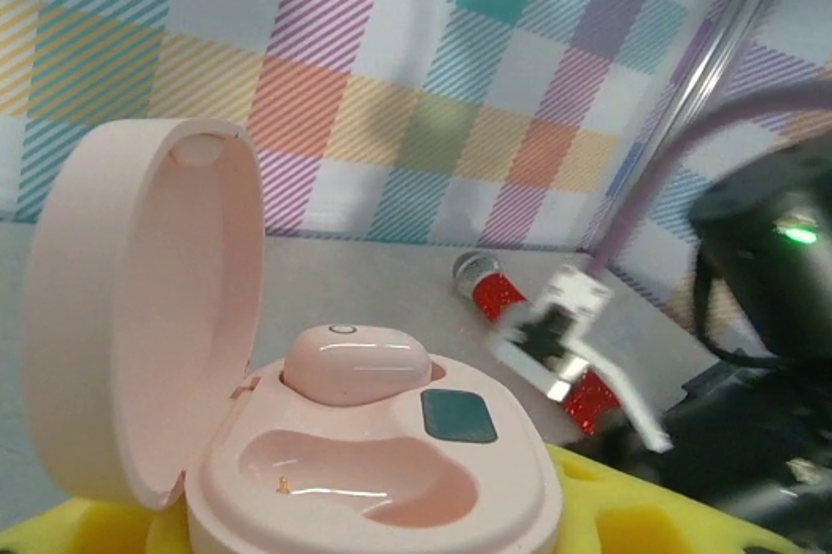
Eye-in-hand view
Between the earbud and the checkered board at (445, 46), the more distant from the lens is the checkered board.
The depth of the pink charging case is 3 inches.
